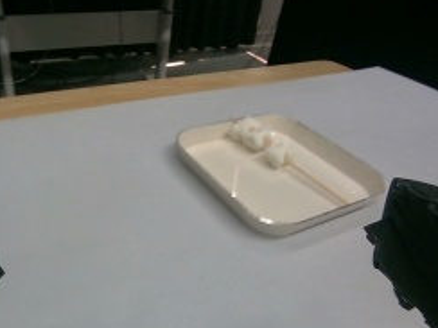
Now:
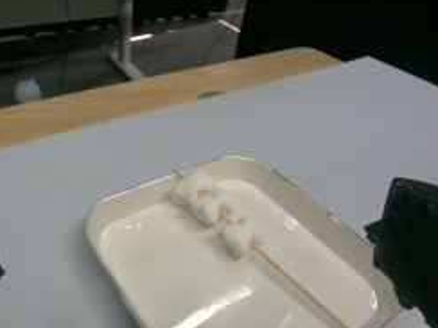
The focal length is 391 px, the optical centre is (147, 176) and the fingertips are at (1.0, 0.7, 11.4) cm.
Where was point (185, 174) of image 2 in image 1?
[239, 119]
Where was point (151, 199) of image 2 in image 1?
[216, 134]
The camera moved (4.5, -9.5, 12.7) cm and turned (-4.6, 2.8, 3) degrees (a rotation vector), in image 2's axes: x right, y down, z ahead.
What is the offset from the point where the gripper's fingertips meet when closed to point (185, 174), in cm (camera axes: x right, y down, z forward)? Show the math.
In image 1: (239, 119)
Lens distortion: small
Without the rotation = (239, 119) rotated by (4.6, -2.8, -3) degrees = (216, 83)
Shift in y = 83 - 174 = -91 px
Pixels from centre = 83 - 176 = -93 px
Depth = (focal length * move down - pixels from centre * move ahead) / shift = (391 * (-9.5) - (-93) * 12.7) / (-91) = (-3714.5 - (-1181.1)) / (-91) = -2533.4 / (-91) = 27.8 cm
Right of the camera = (x - centre x) * depth / focal length = (185 - 147) * 27.8 / 391 = 2.7 cm
Down from the camera = (y - centre y) * depth / focal length = (174 - 176) * 27.8 / 391 = -0.1 cm
From the fingertips = (right, down, depth) - fingertips = (2.7, -0.1, 27.8) - (1.0, 0.7, 11.4) = (1.7, -0.8, 16.4) cm
Is that point where the fingertips would close? no
